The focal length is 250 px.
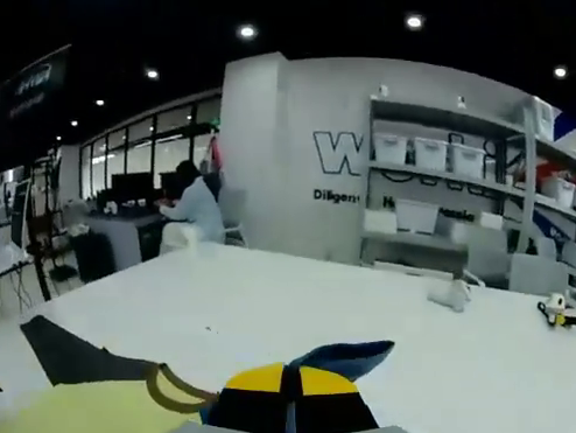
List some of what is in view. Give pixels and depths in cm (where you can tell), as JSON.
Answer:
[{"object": "person", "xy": [191, 205], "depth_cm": 208.9}, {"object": "blue sleeve", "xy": [349, 357]}]

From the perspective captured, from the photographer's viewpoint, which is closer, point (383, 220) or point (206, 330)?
point (206, 330)

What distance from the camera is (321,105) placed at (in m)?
2.54

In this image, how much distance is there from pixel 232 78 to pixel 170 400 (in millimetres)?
3074

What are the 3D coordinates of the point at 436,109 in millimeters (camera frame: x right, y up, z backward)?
(1216, 940, -1652)

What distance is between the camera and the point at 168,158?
3.99m

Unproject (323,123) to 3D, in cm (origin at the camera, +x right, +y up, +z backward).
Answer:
(38.3, 102.7, -255.0)

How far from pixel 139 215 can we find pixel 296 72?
231.4cm

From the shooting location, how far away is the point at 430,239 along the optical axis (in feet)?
5.74

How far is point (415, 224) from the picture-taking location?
6.436 feet

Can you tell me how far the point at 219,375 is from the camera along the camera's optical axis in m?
0.34

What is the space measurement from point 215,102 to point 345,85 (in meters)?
2.12

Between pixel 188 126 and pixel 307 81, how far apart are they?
7.365 feet

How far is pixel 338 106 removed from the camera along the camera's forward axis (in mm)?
2476

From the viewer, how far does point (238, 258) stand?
3.103ft

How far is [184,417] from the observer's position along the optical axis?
0.764 feet

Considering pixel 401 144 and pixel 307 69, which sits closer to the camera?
pixel 401 144

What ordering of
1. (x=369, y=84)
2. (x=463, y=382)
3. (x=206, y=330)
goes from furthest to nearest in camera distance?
(x=369, y=84) → (x=206, y=330) → (x=463, y=382)
